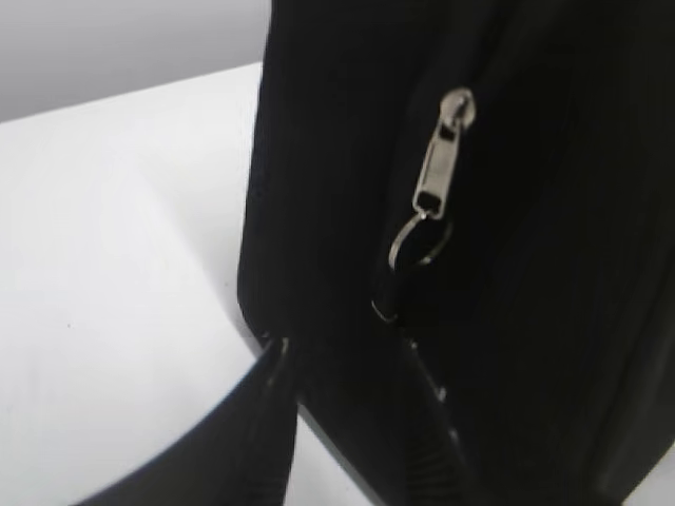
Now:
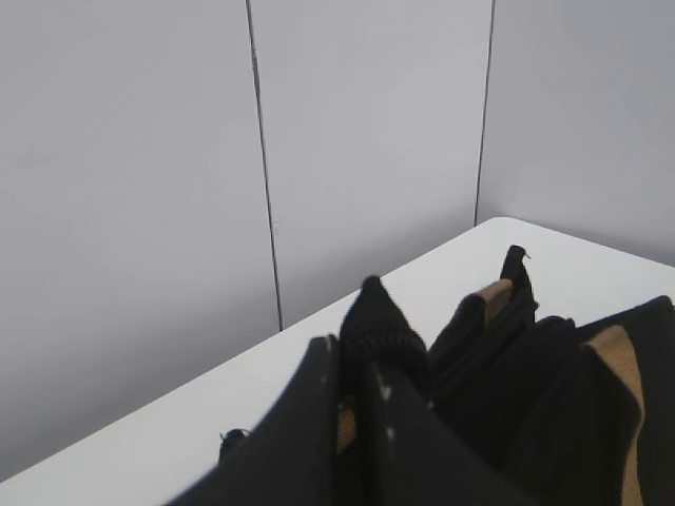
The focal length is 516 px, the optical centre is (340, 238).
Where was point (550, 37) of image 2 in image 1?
out of view
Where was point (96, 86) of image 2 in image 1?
out of view
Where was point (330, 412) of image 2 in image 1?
on the gripper
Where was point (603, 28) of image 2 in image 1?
out of view
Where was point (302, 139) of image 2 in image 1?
out of view
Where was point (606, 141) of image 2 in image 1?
out of view
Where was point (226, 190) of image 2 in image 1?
out of view
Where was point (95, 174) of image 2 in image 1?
out of view
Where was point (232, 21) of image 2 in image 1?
out of view
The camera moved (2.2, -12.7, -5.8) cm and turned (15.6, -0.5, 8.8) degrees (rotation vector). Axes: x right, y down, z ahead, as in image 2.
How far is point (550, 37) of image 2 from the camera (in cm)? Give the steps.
Same point in image 1: out of view, so can't triangulate
Depth by eye: about 73.5 cm
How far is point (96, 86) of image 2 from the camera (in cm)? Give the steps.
Same point in image 1: out of view, so can't triangulate
Depth by eye: about 44.7 cm
